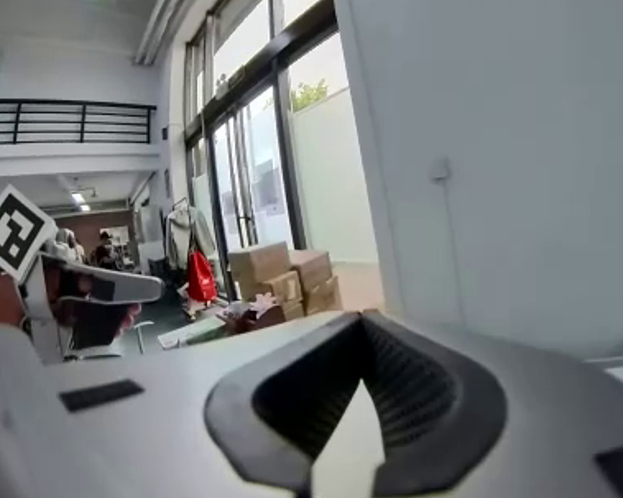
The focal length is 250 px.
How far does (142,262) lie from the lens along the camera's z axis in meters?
4.148

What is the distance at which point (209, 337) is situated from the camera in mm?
1294

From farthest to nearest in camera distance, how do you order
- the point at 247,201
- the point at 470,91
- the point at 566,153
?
the point at 247,201, the point at 470,91, the point at 566,153

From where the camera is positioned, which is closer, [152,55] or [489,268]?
[489,268]

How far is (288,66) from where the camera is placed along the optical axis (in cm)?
184.0

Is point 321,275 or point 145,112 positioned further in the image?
point 145,112

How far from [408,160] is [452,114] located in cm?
27.8

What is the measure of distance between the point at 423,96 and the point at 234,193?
228.2 centimetres

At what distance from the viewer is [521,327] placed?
31.44 inches

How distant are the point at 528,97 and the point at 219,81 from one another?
121.64 inches

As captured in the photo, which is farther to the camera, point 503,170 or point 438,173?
point 438,173

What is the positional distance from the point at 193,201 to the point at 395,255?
3645 millimetres

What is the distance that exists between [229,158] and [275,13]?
1600 millimetres

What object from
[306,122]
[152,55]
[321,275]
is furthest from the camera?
[152,55]

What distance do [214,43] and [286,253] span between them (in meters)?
3.569

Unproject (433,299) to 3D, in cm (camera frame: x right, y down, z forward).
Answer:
(54.0, 25.2, 106.4)

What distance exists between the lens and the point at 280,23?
5.835 ft

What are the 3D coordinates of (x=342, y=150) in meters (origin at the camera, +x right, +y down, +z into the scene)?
(0.204, -0.677, 1.615)

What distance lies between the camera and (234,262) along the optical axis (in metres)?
1.380

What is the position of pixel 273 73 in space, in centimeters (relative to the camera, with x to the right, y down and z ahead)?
(-39.9, -151.9, 186.5)

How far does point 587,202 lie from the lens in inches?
20.54

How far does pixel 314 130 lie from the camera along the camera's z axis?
69.79 inches

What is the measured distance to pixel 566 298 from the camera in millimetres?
649
